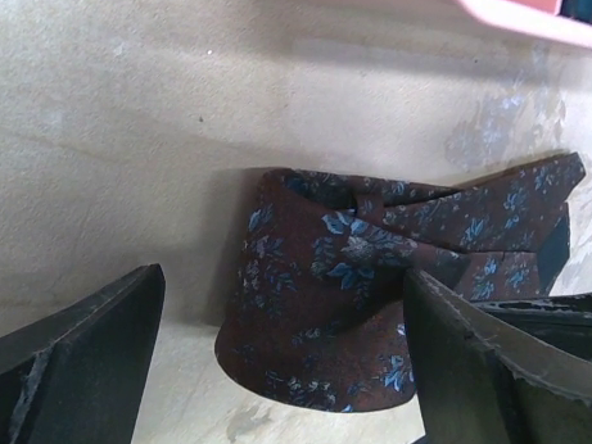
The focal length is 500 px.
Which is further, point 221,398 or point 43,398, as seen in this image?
point 221,398

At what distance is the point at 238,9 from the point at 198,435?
152mm

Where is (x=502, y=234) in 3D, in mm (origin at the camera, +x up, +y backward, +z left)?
(-7, -277, -116)

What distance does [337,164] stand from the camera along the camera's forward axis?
0.193 meters

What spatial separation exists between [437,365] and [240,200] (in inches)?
3.42

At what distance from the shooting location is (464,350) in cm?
9.2

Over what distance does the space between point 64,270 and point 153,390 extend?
0.057 m

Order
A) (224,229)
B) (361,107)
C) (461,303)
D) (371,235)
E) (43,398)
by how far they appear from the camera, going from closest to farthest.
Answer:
(43,398)
(461,303)
(371,235)
(224,229)
(361,107)

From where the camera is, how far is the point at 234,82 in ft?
0.505

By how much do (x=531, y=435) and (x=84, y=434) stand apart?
3.10 inches

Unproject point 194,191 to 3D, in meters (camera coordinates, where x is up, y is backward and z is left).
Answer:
(0.010, -0.158, 0.032)

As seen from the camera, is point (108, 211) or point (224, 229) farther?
point (224, 229)

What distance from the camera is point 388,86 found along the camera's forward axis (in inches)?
7.81

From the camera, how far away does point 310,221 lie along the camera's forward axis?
13.9 centimetres

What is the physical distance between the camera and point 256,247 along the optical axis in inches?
5.79

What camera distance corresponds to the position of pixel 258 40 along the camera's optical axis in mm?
154

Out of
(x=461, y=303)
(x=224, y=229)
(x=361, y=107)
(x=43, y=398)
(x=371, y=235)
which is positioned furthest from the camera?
(x=361, y=107)

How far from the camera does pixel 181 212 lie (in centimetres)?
15.7

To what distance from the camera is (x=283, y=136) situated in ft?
0.568

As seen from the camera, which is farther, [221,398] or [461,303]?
[221,398]

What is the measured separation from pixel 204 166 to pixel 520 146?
205 mm

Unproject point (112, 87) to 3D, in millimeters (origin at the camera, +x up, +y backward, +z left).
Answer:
(36, -132, 49)

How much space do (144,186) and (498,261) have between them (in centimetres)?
20.2
